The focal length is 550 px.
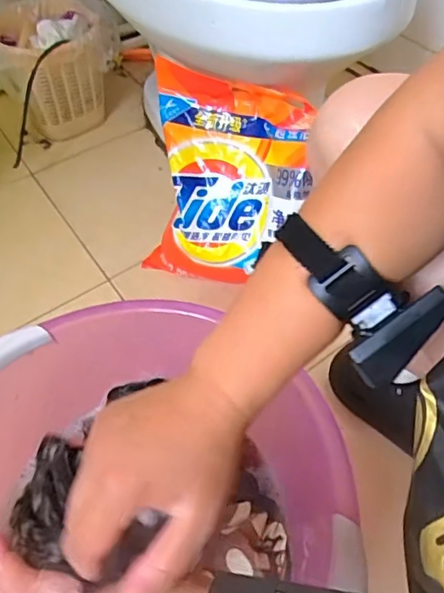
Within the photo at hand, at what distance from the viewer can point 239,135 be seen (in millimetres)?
753

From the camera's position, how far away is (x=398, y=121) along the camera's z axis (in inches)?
11.37

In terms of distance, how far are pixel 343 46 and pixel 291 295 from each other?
0.391 meters

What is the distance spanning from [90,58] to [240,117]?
1.270 feet

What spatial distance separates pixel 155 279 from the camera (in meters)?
0.854

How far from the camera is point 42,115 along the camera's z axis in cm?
103.1

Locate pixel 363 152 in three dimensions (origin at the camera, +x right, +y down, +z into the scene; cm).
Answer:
(8.2, -8.3, 30.2)

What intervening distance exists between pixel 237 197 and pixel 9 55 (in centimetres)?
48.7

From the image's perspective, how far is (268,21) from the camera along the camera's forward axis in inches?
22.18

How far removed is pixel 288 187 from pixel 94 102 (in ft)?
1.743

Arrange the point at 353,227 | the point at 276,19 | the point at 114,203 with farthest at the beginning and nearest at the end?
1. the point at 114,203
2. the point at 276,19
3. the point at 353,227

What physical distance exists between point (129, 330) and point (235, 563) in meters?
0.248

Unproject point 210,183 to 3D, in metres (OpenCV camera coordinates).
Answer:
(-0.016, -0.162, 0.767)

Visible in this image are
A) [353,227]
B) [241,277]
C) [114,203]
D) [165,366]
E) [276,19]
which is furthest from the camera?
[114,203]

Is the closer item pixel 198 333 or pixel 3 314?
pixel 198 333

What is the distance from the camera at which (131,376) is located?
0.651 metres

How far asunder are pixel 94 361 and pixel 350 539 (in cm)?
32.2

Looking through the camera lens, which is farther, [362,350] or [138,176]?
[138,176]

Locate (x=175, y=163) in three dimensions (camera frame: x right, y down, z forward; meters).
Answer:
(-0.066, -0.191, 0.769)

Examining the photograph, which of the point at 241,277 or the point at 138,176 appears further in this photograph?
the point at 138,176

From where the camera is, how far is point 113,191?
991 millimetres

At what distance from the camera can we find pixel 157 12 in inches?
25.11

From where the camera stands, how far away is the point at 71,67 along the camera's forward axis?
0.957 m
